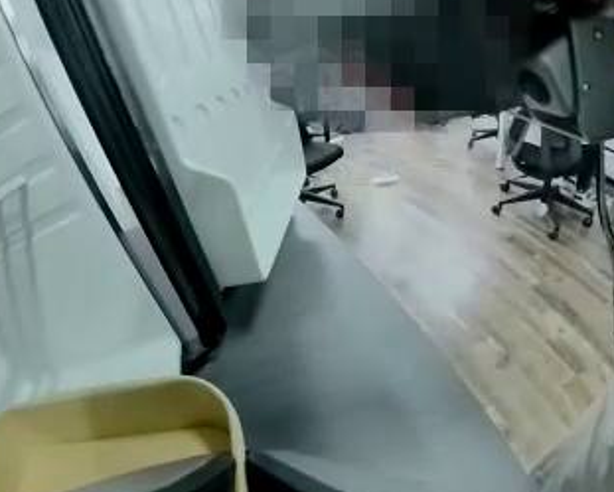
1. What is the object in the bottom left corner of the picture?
A yellow open-topped container
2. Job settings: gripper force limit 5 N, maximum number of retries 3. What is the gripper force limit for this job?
The gripper force limit is 5 N.
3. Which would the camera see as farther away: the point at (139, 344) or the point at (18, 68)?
the point at (139, 344)
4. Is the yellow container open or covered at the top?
It is open at the top.
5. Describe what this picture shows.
A tilted wrist-camera view shows what looks like an open fridge with a white door shelf, beside a grey surface, a yellow bin and a room with office chairs on a wooden floor.
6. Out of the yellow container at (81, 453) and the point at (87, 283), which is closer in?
the yellow container at (81, 453)
